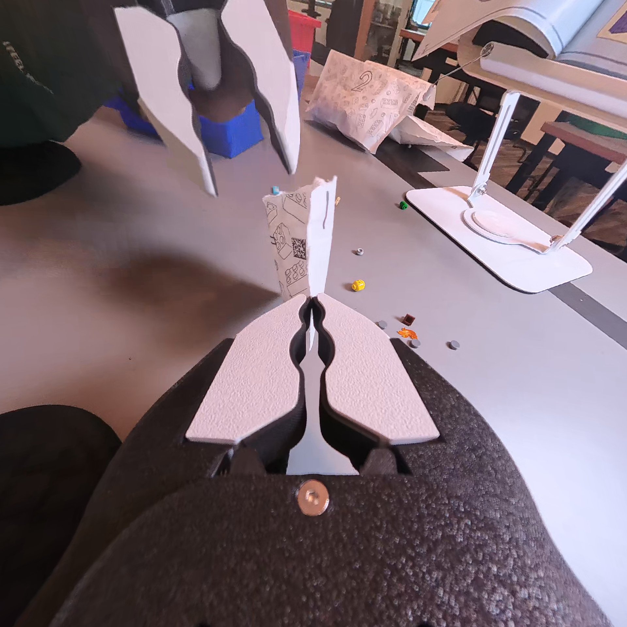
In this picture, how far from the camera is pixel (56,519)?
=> 11.0 cm
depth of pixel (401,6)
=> 396.0 cm
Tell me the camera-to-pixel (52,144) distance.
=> 31.5 cm
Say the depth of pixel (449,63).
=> 172.8 cm
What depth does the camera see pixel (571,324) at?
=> 26.8 cm
